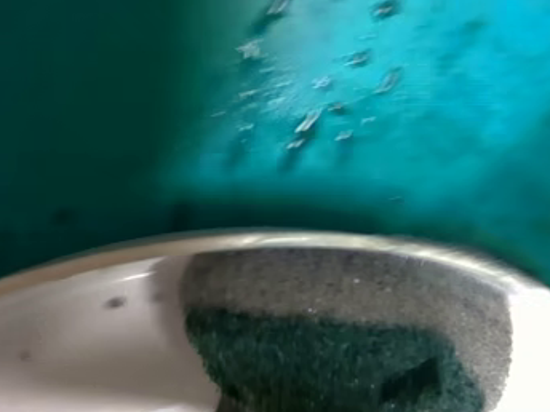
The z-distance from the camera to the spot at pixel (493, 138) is 9cm.
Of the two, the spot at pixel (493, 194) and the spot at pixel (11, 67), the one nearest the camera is the spot at pixel (11, 67).
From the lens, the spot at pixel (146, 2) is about 7cm away.
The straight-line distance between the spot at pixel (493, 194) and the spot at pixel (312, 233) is 3cm.
